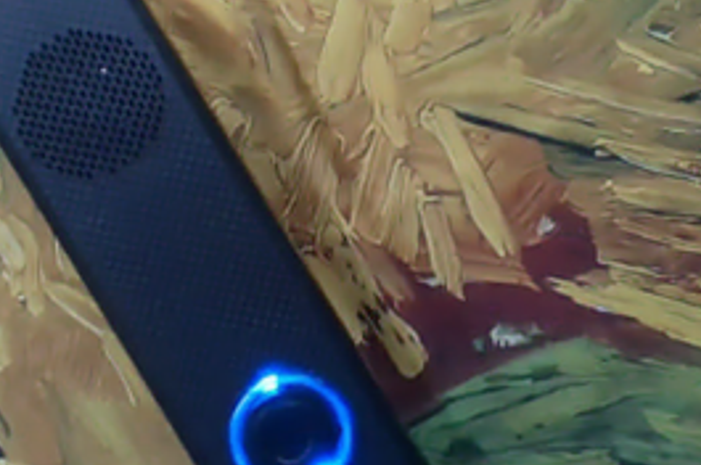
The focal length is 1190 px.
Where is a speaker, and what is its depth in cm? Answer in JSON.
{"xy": [62, 54], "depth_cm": 30.7}
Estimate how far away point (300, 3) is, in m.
0.367
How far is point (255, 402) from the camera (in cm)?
30.7
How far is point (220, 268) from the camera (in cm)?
30.7
